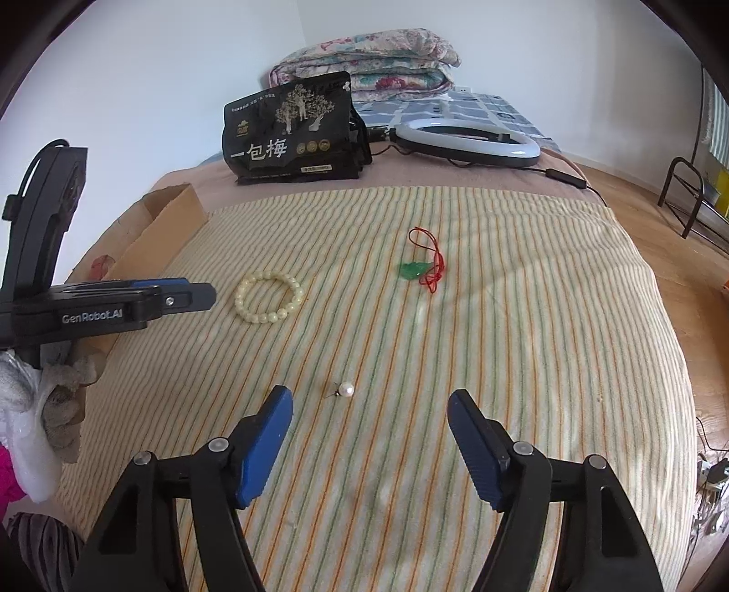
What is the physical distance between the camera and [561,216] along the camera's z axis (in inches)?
9.21

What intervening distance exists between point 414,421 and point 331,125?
0.35m

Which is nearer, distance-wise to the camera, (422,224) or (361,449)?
(361,449)

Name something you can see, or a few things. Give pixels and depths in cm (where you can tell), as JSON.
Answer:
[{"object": "ring light", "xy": [469, 140]}, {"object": "pearl earring", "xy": [347, 390], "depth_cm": 16.0}, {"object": "cream bead bracelet", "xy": [268, 296]}, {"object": "red cord", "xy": [438, 266]}]

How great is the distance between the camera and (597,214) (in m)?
0.24

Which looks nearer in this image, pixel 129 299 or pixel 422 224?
pixel 129 299

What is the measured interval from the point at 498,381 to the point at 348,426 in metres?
0.09

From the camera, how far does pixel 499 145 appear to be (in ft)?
1.00

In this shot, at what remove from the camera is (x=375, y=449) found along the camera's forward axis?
14.0cm

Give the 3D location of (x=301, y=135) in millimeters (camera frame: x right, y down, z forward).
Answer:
(-90, -249, 321)

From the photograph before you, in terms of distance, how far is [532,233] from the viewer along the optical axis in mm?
224

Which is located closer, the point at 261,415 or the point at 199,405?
the point at 261,415

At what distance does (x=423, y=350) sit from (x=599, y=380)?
0.415 ft

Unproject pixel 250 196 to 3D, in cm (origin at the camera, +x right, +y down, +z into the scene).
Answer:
(-17.1, -17.9, 36.3)

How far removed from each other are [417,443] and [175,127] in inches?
37.62

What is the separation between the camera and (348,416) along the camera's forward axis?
0.15 meters

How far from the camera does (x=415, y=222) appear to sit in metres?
0.25

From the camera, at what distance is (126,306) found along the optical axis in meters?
0.10
